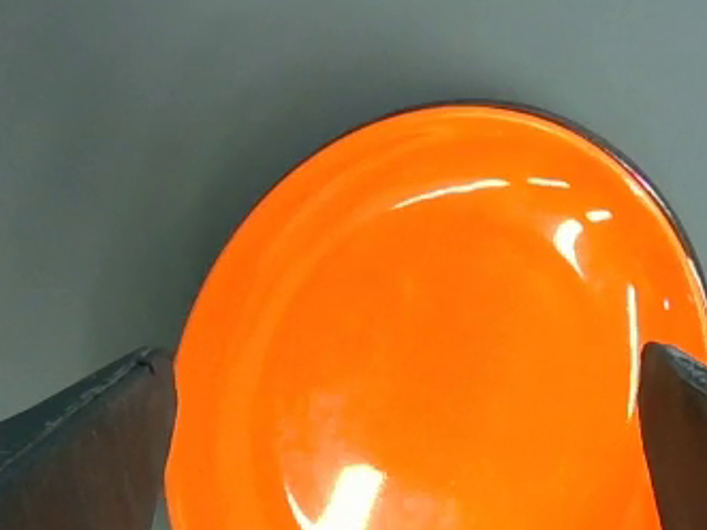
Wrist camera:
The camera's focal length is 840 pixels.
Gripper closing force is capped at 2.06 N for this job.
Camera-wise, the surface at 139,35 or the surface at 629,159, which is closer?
Of the surface at 139,35 and the surface at 629,159, the camera is closer to the surface at 139,35.

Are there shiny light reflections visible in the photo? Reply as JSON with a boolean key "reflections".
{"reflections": true}

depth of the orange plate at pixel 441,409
The camera depth at the orange plate at pixel 441,409 is 22.1 cm.

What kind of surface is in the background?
Plain grey surface

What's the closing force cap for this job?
The closing force is capped at 2.06 N.

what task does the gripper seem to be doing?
Grasping or placing a plate

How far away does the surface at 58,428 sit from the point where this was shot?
From the viewpoint of this photo, the surface at 58,428 is 10.8 cm away.

